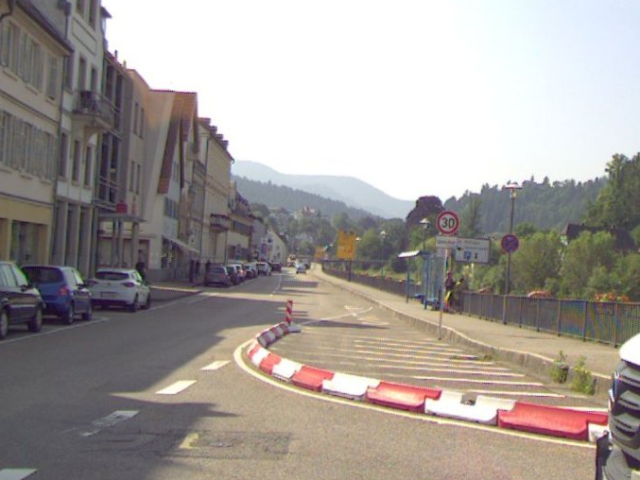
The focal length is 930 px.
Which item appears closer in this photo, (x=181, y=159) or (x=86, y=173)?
(x=86, y=173)

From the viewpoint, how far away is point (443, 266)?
3844 centimetres

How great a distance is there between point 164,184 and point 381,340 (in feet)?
162

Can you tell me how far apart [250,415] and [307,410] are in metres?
0.70

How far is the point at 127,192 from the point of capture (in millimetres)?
54309

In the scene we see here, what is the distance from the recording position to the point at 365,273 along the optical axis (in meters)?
79.3

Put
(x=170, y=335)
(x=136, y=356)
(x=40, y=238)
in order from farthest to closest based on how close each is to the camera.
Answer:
(x=40, y=238), (x=170, y=335), (x=136, y=356)

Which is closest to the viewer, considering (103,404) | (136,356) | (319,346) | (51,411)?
(51,411)

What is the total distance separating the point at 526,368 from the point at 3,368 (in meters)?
7.70

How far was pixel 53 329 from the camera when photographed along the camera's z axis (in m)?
21.1

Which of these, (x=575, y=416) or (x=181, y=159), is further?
(x=181, y=159)

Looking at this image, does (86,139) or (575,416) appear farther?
(86,139)

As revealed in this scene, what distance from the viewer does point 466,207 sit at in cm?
2388

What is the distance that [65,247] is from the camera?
41.2 meters

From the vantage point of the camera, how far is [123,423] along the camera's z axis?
8.86 m

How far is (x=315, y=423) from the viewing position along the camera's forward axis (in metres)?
8.96

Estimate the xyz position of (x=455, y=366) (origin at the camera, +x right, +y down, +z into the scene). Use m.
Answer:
(2.15, 1.93, 14.65)

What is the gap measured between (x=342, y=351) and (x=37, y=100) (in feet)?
72.1

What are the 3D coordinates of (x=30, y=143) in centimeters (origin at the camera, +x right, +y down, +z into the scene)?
(-1049, -335, 3438)

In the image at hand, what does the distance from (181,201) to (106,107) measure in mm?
30903

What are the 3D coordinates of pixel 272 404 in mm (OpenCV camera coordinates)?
(-512, 1751, 10238)

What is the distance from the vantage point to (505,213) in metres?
29.3

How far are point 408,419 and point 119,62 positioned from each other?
144 feet
